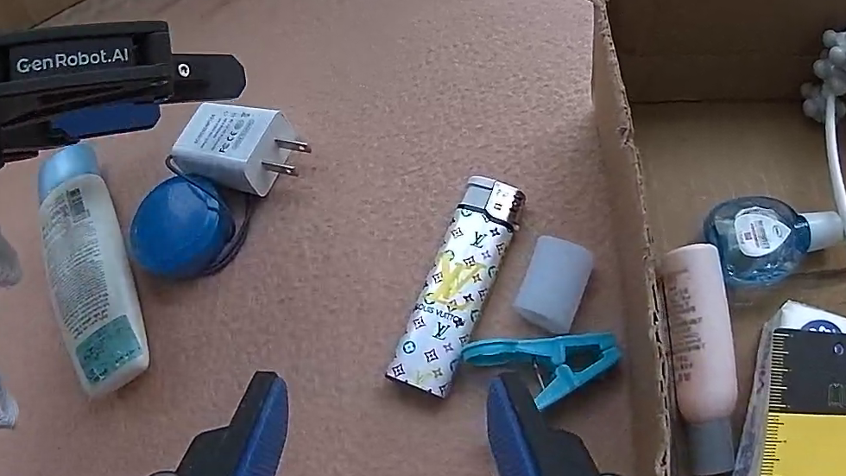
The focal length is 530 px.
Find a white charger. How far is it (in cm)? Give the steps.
Pixel: (236, 145)
Edges: (228, 187), (254, 108)
Size in pixels = √((254 − 228)² + (187 − 108)²) = 83 px
True size ≈ 3.7 cm
Depth = focal length × true size ÷ size in pixels = 530 × 3.7 ÷ 83 = 23.6 cm
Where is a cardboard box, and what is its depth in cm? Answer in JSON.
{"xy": [701, 63], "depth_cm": 17.2}
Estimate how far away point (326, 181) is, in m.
0.23
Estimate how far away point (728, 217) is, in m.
0.15
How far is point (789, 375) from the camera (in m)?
0.11
